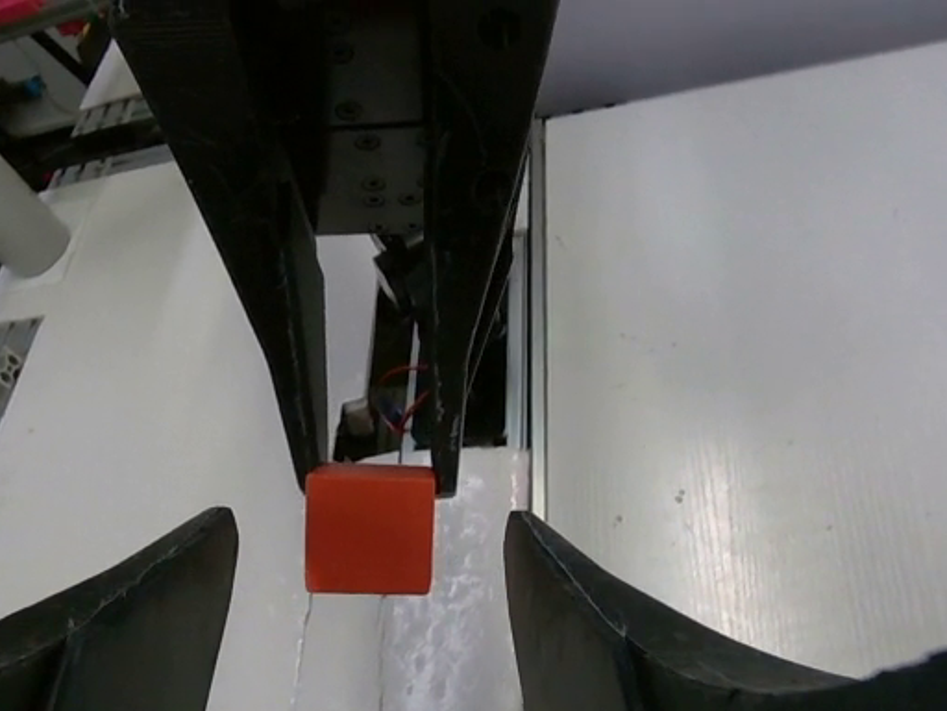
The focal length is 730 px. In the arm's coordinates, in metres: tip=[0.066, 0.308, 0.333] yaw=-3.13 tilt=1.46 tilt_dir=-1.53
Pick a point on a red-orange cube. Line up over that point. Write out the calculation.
Red-orange cube: pixel (368, 511)
Going straight down, the gripper lands at: (402, 571)
Offset right in the picture ≈ -0.006 m
Offset up in the picture ≈ 0.012 m
Picture right, in the arm's axes = (cos(yaw), sin(yaw)) = (cos(-3.13), sin(-3.13)) = (-1.000, -0.012)
Picture up, in the arm's axes = (-sin(yaw), cos(yaw)) = (0.012, -1.000)
Move = offset right × picture right + offset up × picture up = -0.006 × (-1.000, -0.012) + 0.012 × (0.012, -1.000) = (0.006, -0.012) m
Target = tip + move = (0.066, 0.308) + (0.006, -0.012) = (0.072, 0.296) m
Length of the move = √(0.006² + (-0.012)²) = 0.013 m
Lined up already (within 0.02 m)? 0.013 < 0.02, so yes
